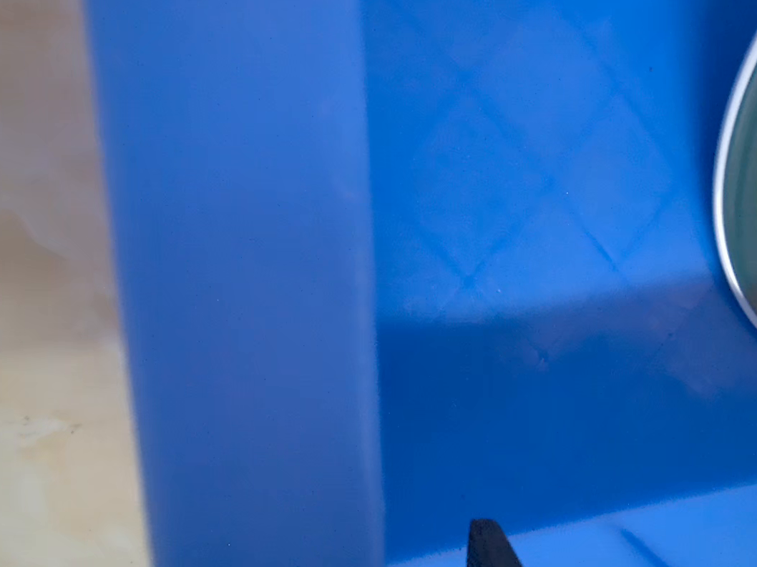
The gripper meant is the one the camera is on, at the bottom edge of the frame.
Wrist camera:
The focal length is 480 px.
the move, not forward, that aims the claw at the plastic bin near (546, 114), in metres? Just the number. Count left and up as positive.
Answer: -0.045, +0.067
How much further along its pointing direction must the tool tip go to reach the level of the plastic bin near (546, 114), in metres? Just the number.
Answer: 0.082
